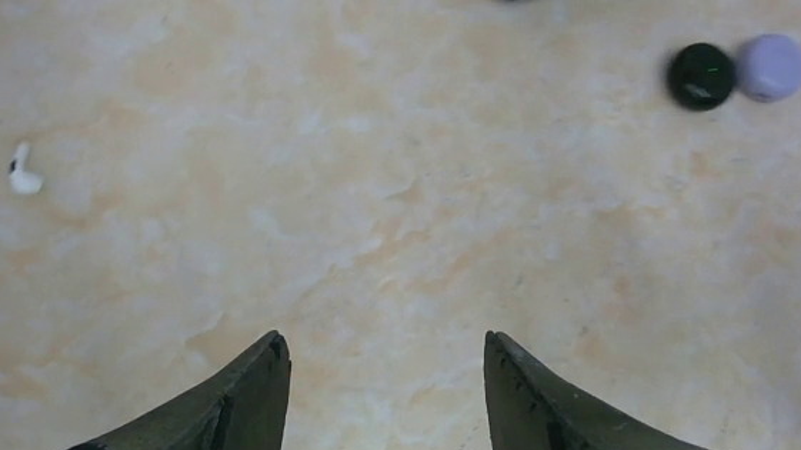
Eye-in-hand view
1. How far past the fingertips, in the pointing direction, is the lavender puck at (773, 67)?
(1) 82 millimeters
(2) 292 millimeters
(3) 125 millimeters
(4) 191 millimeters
2
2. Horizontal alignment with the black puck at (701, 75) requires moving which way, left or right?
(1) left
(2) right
2
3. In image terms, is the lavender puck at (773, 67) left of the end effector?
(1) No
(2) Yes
1
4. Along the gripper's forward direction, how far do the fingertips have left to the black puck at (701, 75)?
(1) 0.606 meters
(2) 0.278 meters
2
